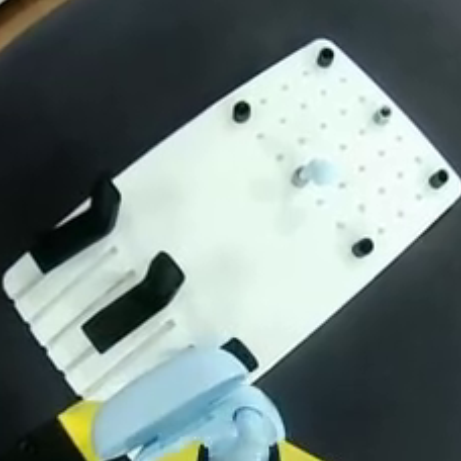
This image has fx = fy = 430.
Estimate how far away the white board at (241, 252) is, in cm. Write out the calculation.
Real size ≈ 15.9 cm
Edge pixels: (154, 148), (310, 334)
Apparent size = √((310 − 154)² + (334 − 148)²) = 243 px
Depth = focal length × real size ÷ apparent size = 430 × 15.9 ÷ 243 = 28.1 cm
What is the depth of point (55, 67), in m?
0.276
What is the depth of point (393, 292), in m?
0.274
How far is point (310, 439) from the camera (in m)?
0.262
